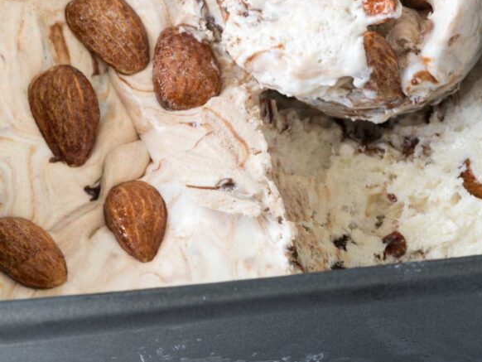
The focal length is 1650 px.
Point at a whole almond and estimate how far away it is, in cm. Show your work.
Pixel: (65, 113)
Endpoints: (53, 66), (79, 166)
Size in the image = √((79 − 53)² + (166 − 66)²) = 103 px
True size ≈ 2.1 cm
Depth = focal length × true size / size in the image = 1650 × 2.1 / 103 = 33.6 cm
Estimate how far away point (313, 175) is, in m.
0.346
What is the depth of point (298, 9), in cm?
32.9
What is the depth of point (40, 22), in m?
0.346
